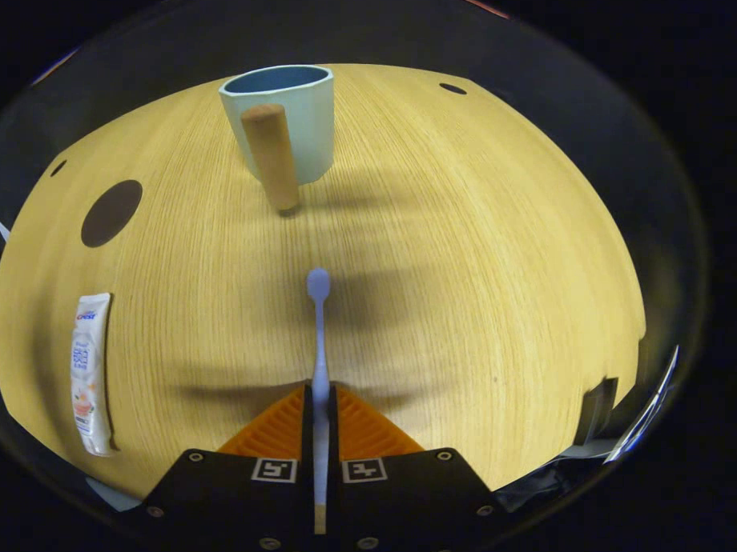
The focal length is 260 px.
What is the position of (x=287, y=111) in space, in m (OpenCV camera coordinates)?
(-0.040, -0.110, 0.116)

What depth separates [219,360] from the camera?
0.427 feet

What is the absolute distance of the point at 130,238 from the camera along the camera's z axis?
14.9 centimetres

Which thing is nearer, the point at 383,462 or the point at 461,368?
the point at 383,462

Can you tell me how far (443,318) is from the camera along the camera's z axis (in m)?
0.160

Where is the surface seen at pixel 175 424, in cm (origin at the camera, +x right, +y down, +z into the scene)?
(-12.1, 11.3, 10.6)

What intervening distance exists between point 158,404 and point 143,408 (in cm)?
1.7

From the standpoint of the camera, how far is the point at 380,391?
138 mm

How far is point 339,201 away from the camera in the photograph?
0.601 feet

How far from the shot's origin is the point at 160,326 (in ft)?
0.424

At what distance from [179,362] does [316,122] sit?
199 mm

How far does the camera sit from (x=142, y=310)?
5.13 inches

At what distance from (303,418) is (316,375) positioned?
0.119ft

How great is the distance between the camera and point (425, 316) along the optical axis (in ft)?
0.522

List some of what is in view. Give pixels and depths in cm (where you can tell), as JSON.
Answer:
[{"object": "light blue cup", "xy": [291, 120]}, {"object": "wooden desktop", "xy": [483, 268], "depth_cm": 17.9}, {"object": "dark round coaster", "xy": [111, 213], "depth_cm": 15.4}, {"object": "white toothpaste tube", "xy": [90, 372]}, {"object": "pale lilac toothbrush", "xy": [319, 332], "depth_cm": 14.5}]

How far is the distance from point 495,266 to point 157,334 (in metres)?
0.251

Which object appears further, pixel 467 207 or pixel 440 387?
pixel 467 207
